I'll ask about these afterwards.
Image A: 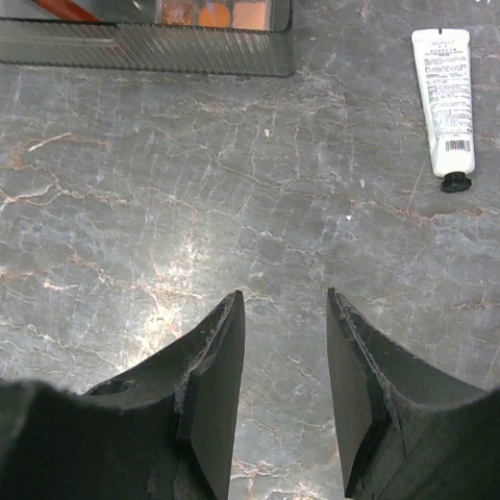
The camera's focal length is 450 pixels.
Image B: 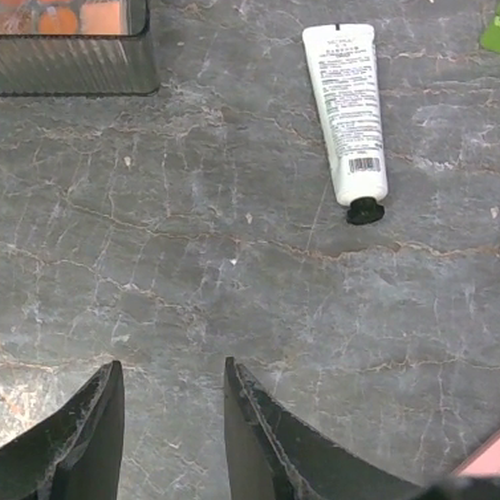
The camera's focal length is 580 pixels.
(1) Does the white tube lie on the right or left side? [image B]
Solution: right
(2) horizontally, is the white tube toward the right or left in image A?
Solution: right
